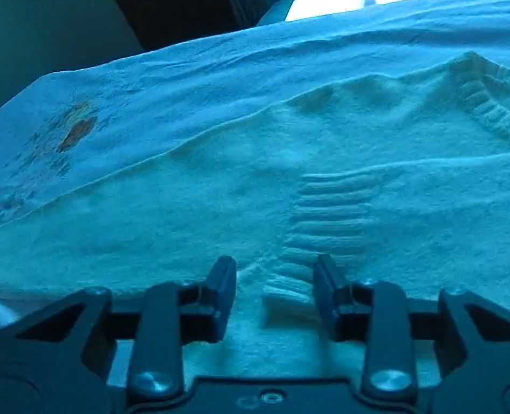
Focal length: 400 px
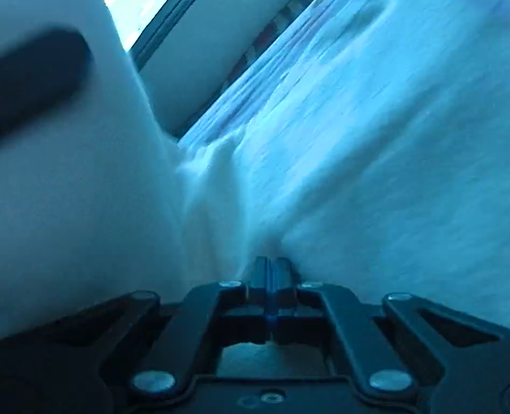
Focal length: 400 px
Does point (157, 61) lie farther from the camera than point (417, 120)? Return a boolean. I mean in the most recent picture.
True
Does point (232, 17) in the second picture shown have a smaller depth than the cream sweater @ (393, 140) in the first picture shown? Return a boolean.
False
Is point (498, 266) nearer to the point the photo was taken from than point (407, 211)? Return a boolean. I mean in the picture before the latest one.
True
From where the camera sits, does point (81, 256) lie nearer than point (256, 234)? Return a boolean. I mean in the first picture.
False
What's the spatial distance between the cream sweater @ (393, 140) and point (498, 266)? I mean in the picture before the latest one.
Approximately 9.7 cm
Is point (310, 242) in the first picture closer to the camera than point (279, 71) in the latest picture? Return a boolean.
True
